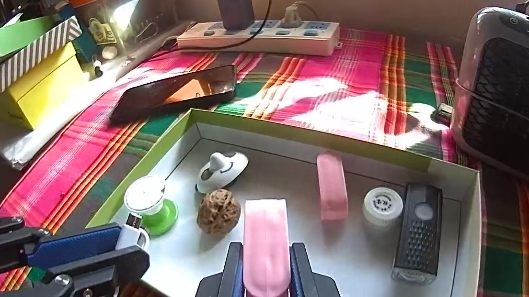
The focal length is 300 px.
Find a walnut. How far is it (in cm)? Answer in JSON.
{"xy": [218, 216], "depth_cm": 18.9}
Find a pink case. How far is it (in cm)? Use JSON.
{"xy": [266, 237], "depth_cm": 11.2}
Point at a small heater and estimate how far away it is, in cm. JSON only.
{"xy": [509, 125], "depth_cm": 16.7}
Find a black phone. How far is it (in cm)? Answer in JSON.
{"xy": [208, 86], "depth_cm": 32.8}
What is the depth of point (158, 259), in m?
0.197
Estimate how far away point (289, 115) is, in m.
0.285
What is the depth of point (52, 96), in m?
0.405
